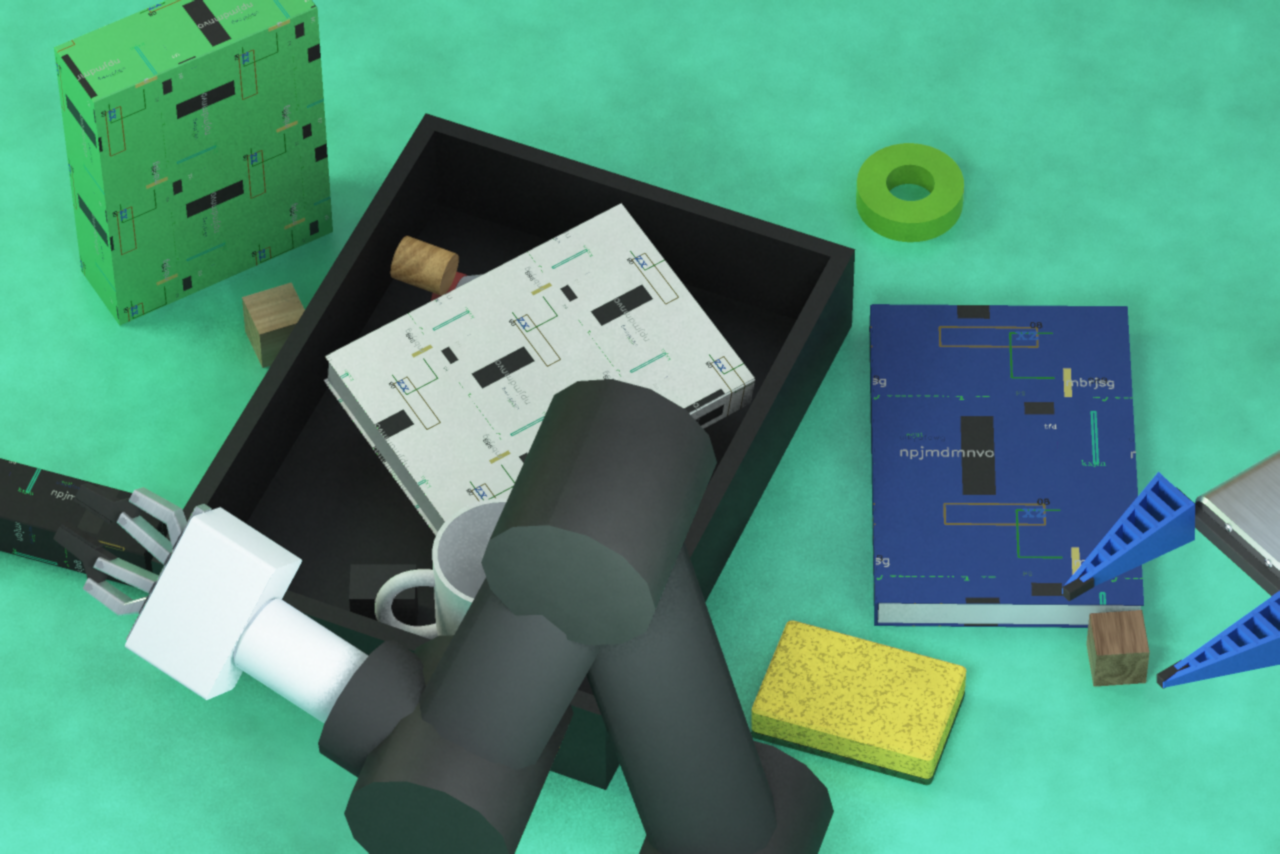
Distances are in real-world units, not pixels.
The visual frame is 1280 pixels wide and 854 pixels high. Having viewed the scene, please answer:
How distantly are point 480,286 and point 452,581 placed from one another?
8.17 inches

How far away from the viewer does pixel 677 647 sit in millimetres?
3022

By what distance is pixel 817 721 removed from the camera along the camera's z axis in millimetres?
3351

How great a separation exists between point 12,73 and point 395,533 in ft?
1.569

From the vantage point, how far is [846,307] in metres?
3.556

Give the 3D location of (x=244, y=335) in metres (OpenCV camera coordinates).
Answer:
(-0.255, -0.059, 3.583)

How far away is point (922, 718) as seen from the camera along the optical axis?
10.998 ft

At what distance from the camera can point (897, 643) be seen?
11.234 feet

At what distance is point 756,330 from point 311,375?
292 millimetres

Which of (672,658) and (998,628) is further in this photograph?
(998,628)

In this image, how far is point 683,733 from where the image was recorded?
10.054 feet

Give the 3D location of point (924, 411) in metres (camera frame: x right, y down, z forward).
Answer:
(0.180, -0.010, 3.510)

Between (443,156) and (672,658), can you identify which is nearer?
(672,658)

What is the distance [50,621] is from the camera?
3.437 m

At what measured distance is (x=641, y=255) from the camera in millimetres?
3523

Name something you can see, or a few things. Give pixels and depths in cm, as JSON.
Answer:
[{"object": "cube", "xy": [271, 320], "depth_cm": 354.7}, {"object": "cylinder", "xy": [424, 265], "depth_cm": 353.4}]
